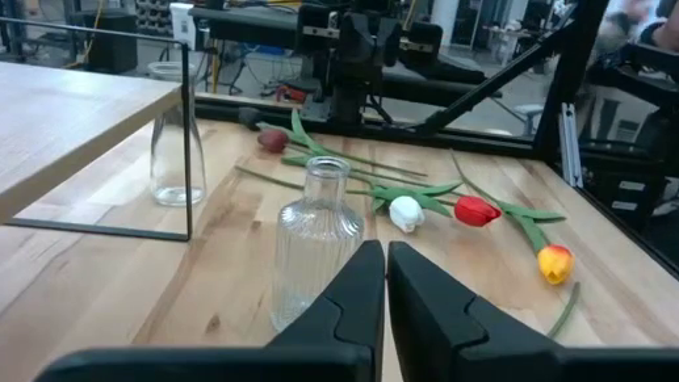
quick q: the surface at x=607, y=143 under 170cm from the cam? yep
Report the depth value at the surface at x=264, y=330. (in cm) 30.5cm, roughly.
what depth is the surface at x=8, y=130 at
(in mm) I'd estimate 209mm.
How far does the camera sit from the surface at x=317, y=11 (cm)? It's 54.1cm away.
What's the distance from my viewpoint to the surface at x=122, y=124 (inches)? Maybe 9.5in.
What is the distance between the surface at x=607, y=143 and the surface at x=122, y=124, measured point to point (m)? Straight line: 0.743m.
